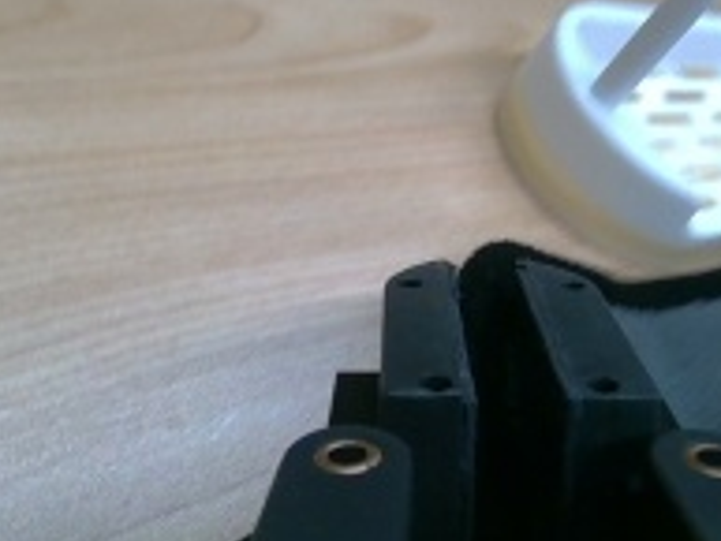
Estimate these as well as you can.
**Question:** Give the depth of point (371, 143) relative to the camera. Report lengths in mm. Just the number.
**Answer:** 178

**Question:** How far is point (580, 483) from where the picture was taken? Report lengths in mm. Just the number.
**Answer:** 76

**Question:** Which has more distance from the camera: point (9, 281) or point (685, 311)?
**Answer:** point (685, 311)

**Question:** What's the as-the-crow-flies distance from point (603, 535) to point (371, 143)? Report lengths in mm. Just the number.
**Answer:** 116

